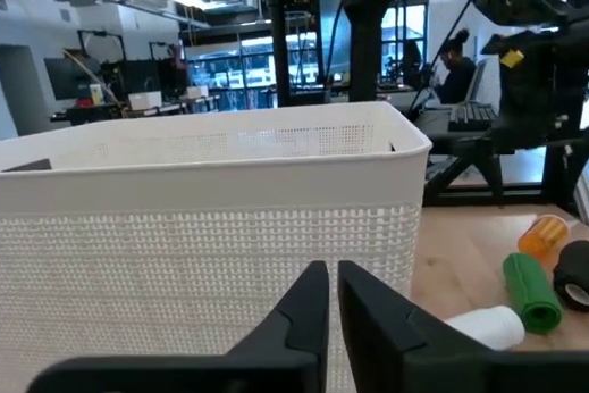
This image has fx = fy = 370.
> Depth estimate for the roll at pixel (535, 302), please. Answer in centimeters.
34.0 centimeters.
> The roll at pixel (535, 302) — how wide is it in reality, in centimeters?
4.1 centimeters.
